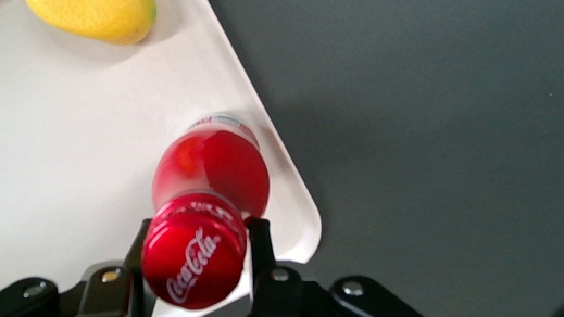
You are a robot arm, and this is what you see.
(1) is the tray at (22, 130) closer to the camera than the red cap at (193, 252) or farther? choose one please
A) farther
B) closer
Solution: A
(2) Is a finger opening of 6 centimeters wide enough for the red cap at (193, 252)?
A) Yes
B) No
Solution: A
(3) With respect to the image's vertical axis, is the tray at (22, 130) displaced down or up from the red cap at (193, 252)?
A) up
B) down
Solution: A
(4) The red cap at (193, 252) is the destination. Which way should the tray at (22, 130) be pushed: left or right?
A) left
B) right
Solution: B
